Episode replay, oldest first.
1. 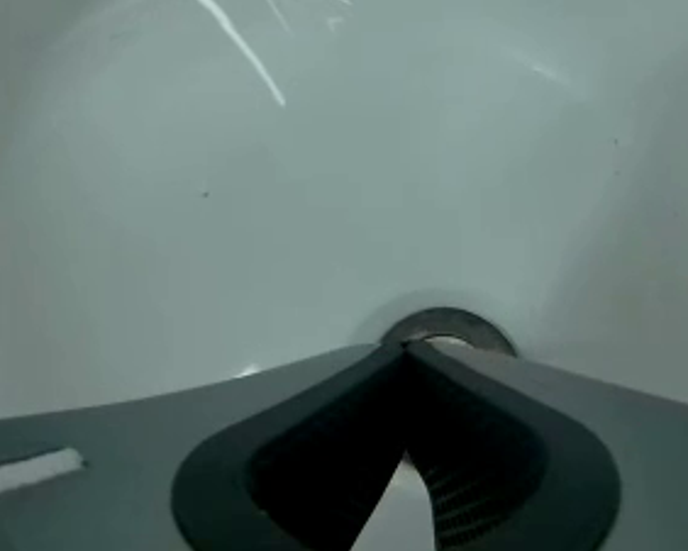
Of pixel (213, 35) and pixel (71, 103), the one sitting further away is pixel (71, 103).
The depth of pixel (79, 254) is 27.4 centimeters.
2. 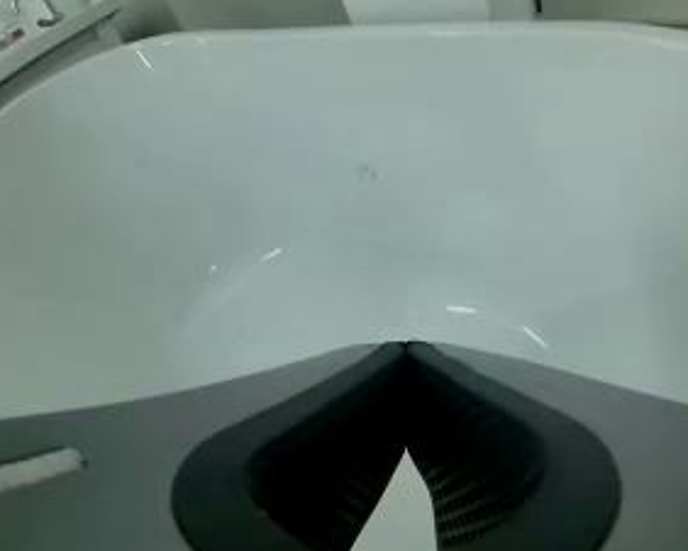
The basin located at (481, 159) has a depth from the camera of 39.4 centimeters.
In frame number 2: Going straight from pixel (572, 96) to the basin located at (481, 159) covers 13.6 centimeters.
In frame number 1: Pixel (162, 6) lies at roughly 36.7 centimeters from the camera.
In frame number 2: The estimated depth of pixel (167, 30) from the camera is 101.1 centimeters.
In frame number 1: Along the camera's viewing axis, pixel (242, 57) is 27.9 centimeters out.
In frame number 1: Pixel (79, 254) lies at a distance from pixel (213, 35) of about 23.2 centimeters.
